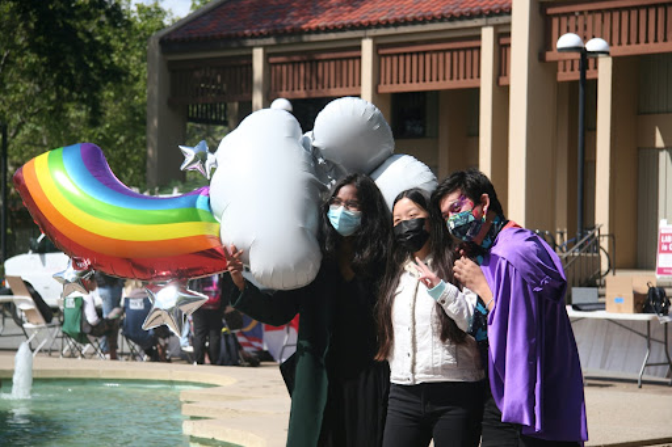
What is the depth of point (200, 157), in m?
6.316
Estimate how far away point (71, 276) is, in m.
6.250
